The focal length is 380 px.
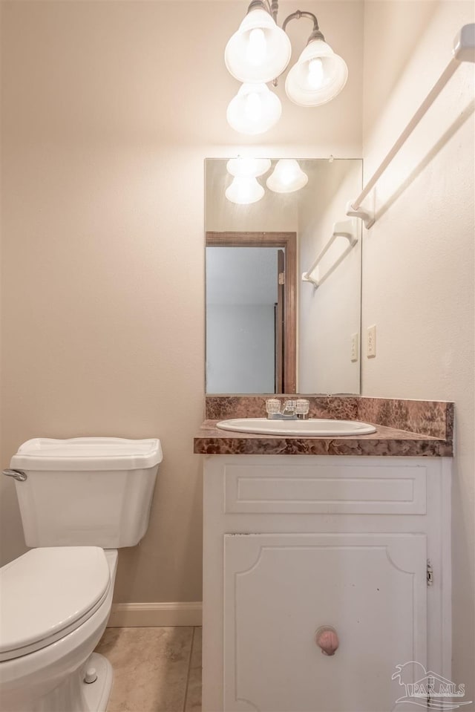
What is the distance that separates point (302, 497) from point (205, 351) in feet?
2.38

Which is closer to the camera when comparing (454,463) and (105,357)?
(454,463)

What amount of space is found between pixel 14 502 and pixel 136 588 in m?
0.57

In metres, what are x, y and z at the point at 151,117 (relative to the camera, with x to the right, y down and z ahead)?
(-0.34, -0.93, 1.49)

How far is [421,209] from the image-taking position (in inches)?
40.3

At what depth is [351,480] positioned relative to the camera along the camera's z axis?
2.97ft

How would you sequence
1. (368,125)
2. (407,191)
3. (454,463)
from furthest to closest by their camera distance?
(368,125), (407,191), (454,463)

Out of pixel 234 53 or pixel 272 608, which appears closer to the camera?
pixel 272 608

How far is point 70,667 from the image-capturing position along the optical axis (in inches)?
32.4

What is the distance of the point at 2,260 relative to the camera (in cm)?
147

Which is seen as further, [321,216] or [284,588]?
[321,216]

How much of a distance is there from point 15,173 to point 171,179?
61 centimetres

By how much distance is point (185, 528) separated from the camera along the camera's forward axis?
1.46m

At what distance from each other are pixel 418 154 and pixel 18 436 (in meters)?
1.65

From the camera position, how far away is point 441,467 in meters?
0.90

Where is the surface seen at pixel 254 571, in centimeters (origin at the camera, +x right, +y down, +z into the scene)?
(4, 51, 90)

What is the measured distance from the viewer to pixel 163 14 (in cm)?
148

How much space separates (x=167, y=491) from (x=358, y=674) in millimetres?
825

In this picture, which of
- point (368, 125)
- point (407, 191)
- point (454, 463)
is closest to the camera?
point (454, 463)

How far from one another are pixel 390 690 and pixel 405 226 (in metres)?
1.20

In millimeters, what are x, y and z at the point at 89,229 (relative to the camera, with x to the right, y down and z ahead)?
(-577, -492, 1477)

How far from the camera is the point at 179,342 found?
1475 millimetres

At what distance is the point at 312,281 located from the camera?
1.50 metres
